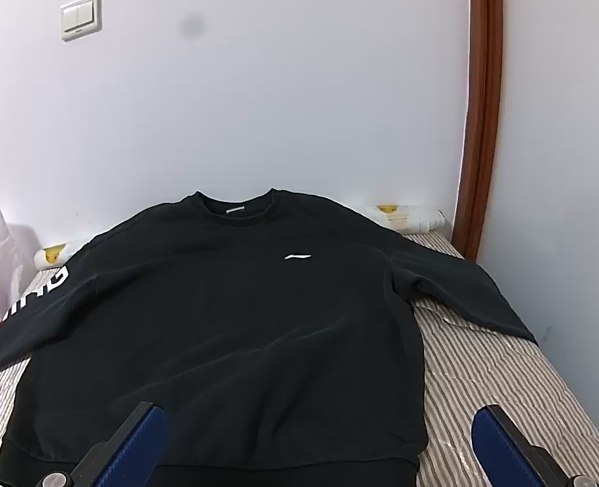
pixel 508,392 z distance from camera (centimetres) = 39.9
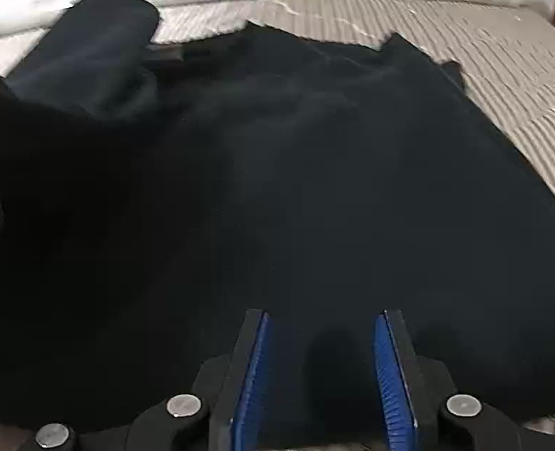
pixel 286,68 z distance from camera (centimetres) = 31.5
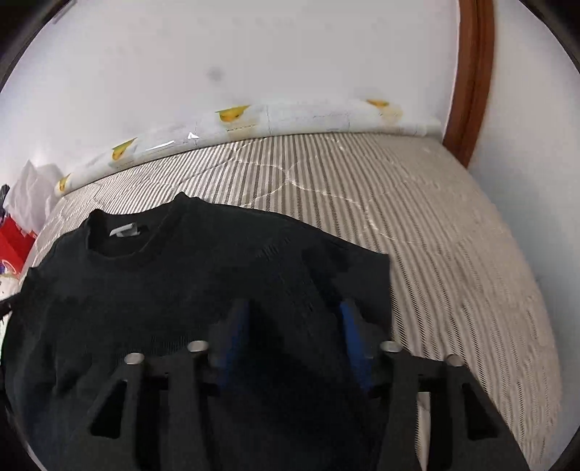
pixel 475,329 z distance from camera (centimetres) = 13.5
